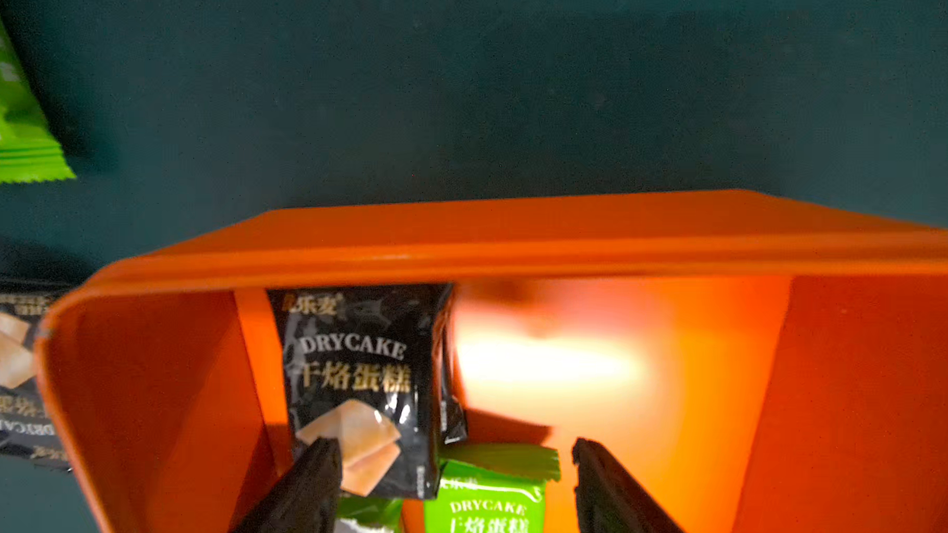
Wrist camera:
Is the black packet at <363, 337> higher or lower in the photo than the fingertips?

In the photo, the black packet at <363, 337> appears higher than the fingertips.

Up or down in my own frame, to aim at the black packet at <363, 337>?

Up, toward the black packet at <363, 337>.

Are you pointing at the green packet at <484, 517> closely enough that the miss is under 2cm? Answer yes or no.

No.

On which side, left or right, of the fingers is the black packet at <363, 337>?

Looks like left.

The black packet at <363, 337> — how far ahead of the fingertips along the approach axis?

Estimated 1.2cm.

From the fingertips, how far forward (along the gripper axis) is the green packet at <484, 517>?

0.9cm ahead.

